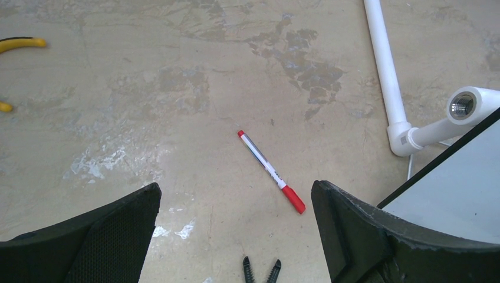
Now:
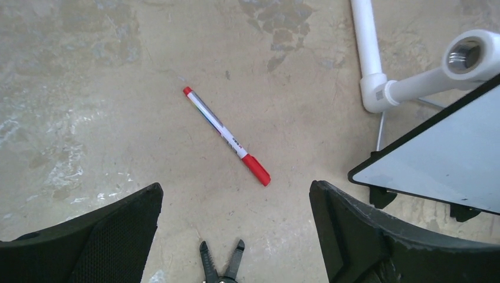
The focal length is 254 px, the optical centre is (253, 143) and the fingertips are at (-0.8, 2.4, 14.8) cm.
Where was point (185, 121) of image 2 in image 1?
[237, 156]
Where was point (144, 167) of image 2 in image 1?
[204, 190]
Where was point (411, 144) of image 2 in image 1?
[427, 179]
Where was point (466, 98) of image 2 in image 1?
[464, 138]
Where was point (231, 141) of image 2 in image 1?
[273, 174]
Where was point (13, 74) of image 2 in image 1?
[126, 119]
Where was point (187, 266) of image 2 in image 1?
[231, 277]
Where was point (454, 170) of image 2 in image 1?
[479, 209]
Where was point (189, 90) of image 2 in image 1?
[242, 133]
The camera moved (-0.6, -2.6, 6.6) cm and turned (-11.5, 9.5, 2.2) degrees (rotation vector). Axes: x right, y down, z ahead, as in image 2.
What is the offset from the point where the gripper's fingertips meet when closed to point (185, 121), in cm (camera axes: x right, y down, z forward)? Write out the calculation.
Same point in image 1: (237, 156)
Lens distortion: small
Corrected for the turn = (237, 156) rotated by (11.5, -9.5, -2.2) degrees = (193, 106)
Shift in y = 106 - 121 = -15 px
Pixels from centre = 106 - 143 = -37 px
Depth = (focal length * move down - pixels from centre * move ahead) / shift = (254 * (-2.6) - (-37) * 6.6) / (-15) = (-660.4 - (-244.2)) / (-15) = -416.2 / (-15) = 27.7 cm
Right of the camera = (x - centre x) * depth / focal length = (185 - 253) * 27.7 / 254 = -7.4 cm
Down from the camera = (y - centre y) * depth / focal length = (121 - 143) * 27.7 / 254 = -2.4 cm
From the fingertips = (right, down, depth) - fingertips = (-7.4, -2.4, 27.7) - (-0.8, 2.4, 14.8) = (-6.6, -4.8, 12.9) cm
Between the fingers? no
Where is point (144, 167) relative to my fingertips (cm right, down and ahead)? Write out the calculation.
Same point in image 1: (204, 190)
Lens distortion: small
Corrected for the turn = (204, 190) rotated by (11.5, -9.5, -2.2) degrees = (161, 142)
Shift in y = 142 - 167 = -25 px
Pixels from centre = 142 - 143 = -1 px
Depth = (focal length * move down - pixels from centre * move ahead) / shift = (254 * (-2.6) - (-1) * 6.6) / (-25) = (-660.4 - (-6.6)) / (-25) = -653.8 / (-25) = 26.2 cm
Right of the camera = (x - centre x) * depth / focal length = (144 - 253) * 26.2 / 254 = -11.2 cm
Down from the camera = (y - centre y) * depth / focal length = (167 - 143) * 26.2 / 254 = 2.5 cm
From the fingertips = (right, down, depth) - fingertips = (-11.2, 2.5, 26.2) - (-0.8, 2.4, 14.8) = (-10.4, 0.1, 11.4) cm
Between the fingers? no
